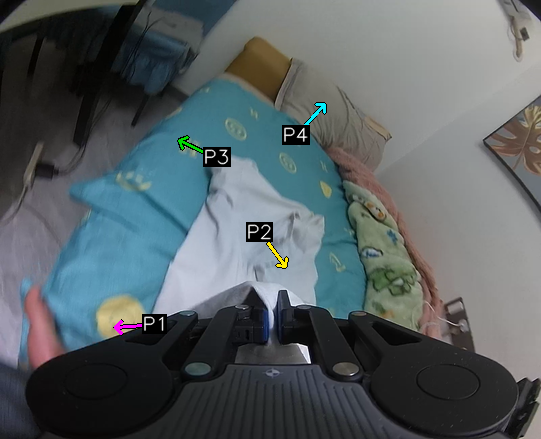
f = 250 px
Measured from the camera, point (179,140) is 494 mm away.
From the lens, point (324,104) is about 1007 mm away.
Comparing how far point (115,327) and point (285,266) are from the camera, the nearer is point (115,327).
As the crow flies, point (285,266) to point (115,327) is 326 mm.
